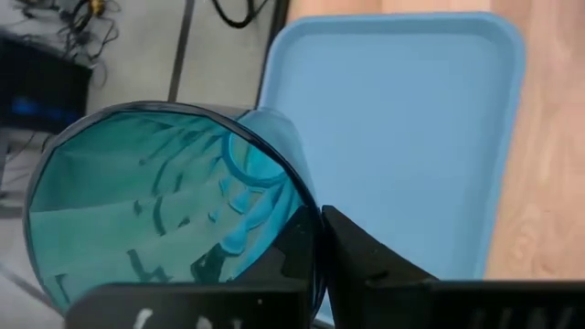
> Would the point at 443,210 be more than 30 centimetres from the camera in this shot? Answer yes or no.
Yes
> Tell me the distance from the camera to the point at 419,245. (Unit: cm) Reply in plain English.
The depth of the point at 419,245 is 40.8 centimetres.
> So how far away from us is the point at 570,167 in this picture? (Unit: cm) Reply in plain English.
The distance from the camera to the point at 570,167 is 35.1 centimetres.
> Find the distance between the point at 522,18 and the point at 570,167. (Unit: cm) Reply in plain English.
distance from the point at 522,18 to the point at 570,167 is roughly 19.9 centimetres
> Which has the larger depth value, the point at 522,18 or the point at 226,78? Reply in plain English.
Of the point at 522,18 and the point at 226,78, the camera is farther from the point at 226,78.
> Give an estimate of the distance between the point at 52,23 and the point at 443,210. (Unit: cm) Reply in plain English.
In the real scene, the point at 52,23 and the point at 443,210 are separated by 308.3 centimetres, point to point.
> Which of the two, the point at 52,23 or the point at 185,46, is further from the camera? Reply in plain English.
From the camera's viewpoint, the farther of the point at 52,23 and the point at 185,46 is the point at 52,23.
